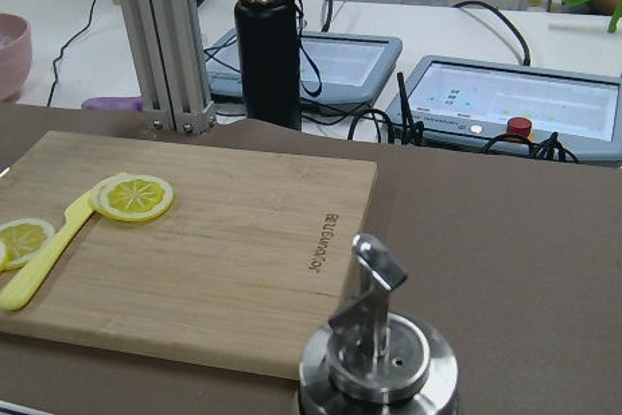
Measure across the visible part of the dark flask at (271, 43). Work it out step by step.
Actual size ~ 6.8 cm
Opposite edges: (239, 45), (298, 42)
Size in pixels = sqrt((298 - 239)**2 + (45 - 42)**2) = 59 px
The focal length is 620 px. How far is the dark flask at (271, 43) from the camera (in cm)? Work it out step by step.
Depth = focal length * actual size / size in pixels = 620 * 6.8 / 59 = 71.5 cm
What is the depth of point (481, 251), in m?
0.487
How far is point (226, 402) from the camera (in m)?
0.386
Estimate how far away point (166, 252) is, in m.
0.471
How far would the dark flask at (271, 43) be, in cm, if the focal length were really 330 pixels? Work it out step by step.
Depth = focal length * actual size / size in pixels = 330 * 6.8 / 59 = 38.0 cm
